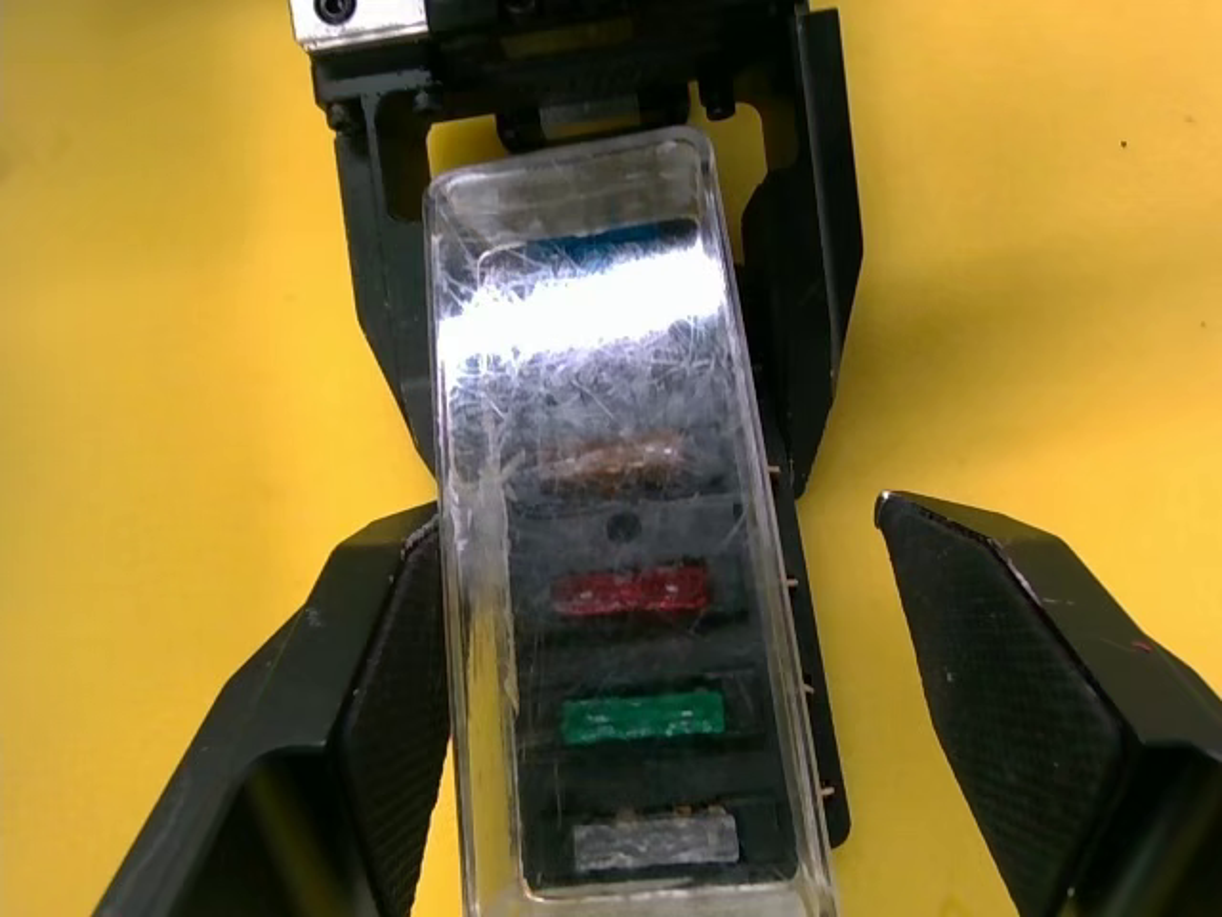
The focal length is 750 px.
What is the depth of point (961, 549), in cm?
8.1
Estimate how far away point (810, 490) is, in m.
0.123
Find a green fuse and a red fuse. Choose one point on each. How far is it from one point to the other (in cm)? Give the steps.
Green fuse: at (697, 711), depth ~ 8.4 cm
Red fuse: at (673, 591), depth ~ 8.5 cm
Difference in the image plane ~ 1.4 cm
Depth difference = 8.5 - 8.4 = 0.1 cm
Straight-line distance = sqrt(difference in the image plane**2 + depth difference**2) = sqrt(1.4**2 + 0.1**2) = 1.4 cm
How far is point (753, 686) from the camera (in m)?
0.085
